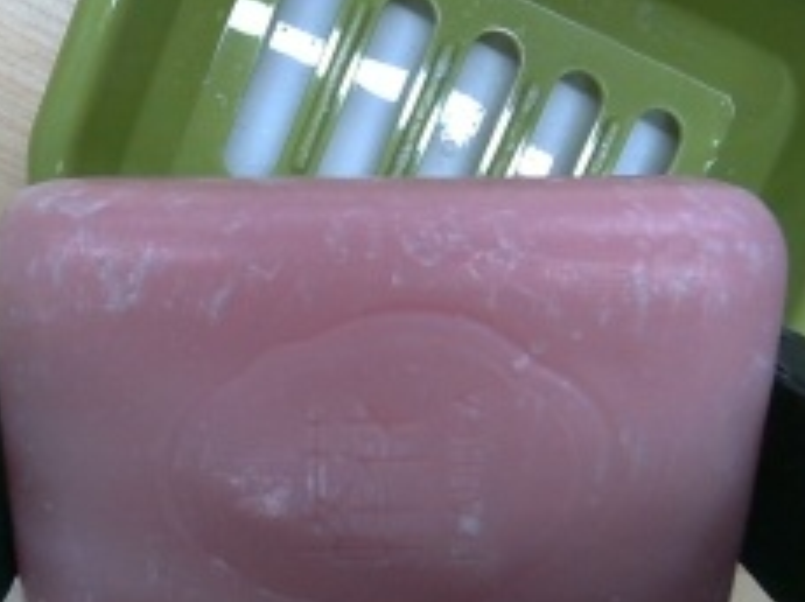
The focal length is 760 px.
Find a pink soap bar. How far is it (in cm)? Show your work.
Pixel: (383, 400)
Endpoints: (5, 430), (757, 430)
Size in pixels = 757 − 5 = 752 px
Real size ≈ 7.3 cm
Distance = focal length × real size ÷ size in pixels = 760 × 7.3 ÷ 752 = 7.4 cm
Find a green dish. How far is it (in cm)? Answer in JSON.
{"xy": [726, 26], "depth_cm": 13.4}
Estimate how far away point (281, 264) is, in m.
0.066
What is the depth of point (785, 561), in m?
0.077
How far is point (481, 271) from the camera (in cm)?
6.7
